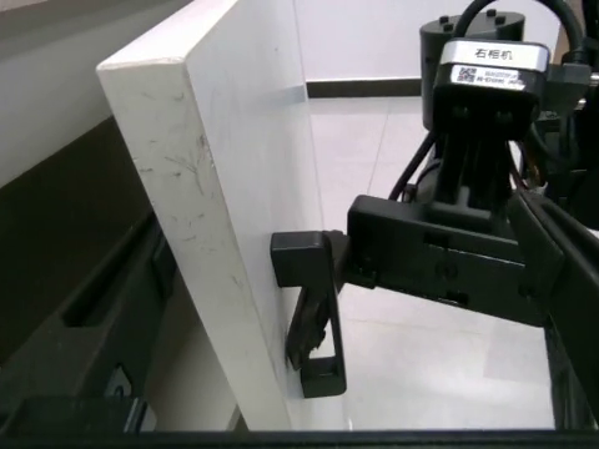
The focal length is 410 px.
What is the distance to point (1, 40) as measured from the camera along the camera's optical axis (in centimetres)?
18.5

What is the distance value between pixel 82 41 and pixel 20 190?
0.299ft

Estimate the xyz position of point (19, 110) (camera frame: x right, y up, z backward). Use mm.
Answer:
(-128, 52, -195)

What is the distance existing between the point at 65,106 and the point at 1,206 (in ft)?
0.209

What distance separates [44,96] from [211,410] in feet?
0.932

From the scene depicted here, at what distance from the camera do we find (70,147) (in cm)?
22.3

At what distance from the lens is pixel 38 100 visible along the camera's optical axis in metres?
0.204

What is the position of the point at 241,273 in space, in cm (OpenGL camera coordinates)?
(-1.5, -1.3, -10.9)

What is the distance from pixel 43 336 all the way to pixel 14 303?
5.50 inches

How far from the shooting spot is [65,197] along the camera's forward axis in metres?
0.220

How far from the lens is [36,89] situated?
203mm

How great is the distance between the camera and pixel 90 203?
237mm

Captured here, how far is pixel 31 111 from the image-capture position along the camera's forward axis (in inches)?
7.90

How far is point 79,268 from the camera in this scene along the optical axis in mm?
228

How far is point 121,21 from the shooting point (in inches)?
10.18

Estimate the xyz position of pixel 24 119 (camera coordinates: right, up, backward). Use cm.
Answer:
(-12.7, 4.9, -19.7)

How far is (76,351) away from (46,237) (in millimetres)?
159

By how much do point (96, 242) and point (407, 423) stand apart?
69.6cm
